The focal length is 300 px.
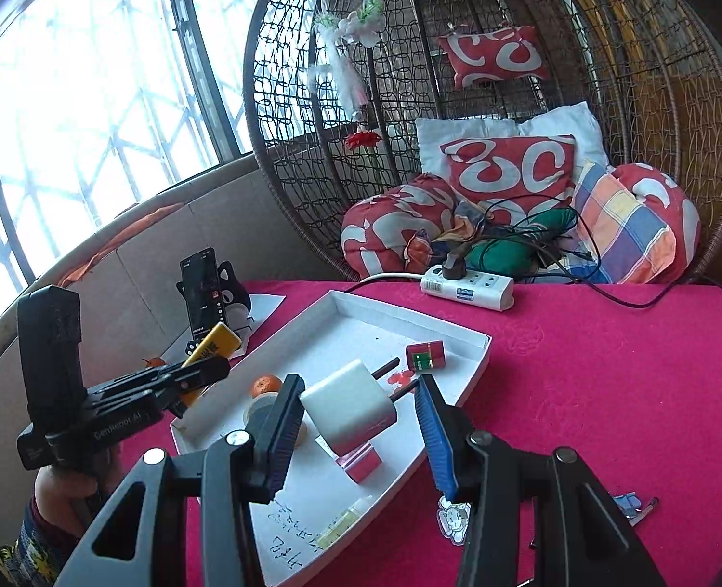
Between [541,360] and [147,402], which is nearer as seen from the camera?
[147,402]

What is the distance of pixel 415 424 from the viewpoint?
0.27 meters

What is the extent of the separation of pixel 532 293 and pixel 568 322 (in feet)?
0.25

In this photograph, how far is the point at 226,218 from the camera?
647 millimetres

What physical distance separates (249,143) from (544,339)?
90.9 cm

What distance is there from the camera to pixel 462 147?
716mm

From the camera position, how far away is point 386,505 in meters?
0.20

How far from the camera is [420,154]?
0.82 meters

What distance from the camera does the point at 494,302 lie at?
350 mm

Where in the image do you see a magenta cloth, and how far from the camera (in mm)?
[602, 364], 234 mm

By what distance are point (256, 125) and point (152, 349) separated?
51.0 centimetres

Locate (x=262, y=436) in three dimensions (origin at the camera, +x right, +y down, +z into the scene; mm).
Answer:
(-29, 42, 78)

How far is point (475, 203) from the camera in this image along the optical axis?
0.70 metres

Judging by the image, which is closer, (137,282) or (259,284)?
(137,282)

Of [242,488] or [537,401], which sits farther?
[537,401]

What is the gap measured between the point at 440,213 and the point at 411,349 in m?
0.41

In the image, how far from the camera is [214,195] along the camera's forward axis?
24.18 inches

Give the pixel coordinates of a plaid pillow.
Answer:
(622, 219)

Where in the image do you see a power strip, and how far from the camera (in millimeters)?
(467, 291), 374 millimeters

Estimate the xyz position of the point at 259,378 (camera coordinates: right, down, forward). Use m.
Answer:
(-0.138, 0.115, 0.378)

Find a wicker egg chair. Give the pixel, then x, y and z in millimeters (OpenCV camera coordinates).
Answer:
(436,98), at (246, -636, 794)
